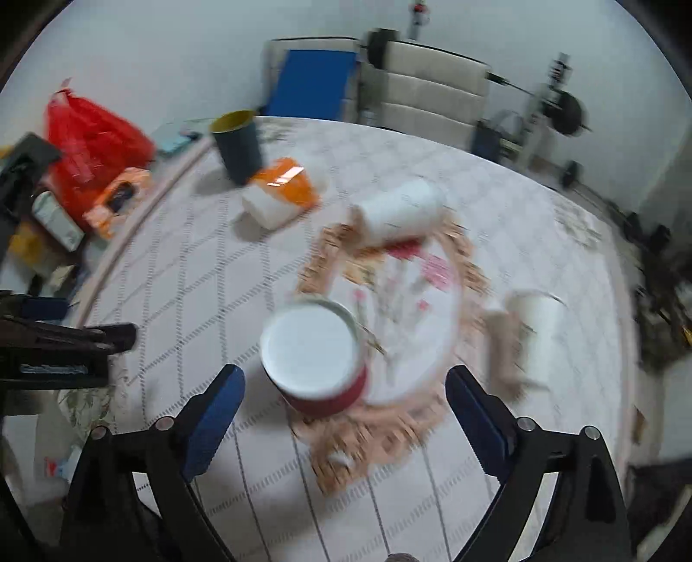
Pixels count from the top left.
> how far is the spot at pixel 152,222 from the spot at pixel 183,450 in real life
About 15.6 in.
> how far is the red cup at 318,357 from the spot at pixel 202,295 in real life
About 7.4 in.
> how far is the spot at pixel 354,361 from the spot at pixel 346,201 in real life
About 9.6 in.
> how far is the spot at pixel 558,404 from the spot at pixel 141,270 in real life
About 21.5 in.
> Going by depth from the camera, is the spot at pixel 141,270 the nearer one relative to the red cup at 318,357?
Nope.
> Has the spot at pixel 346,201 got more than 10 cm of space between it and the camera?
Yep.
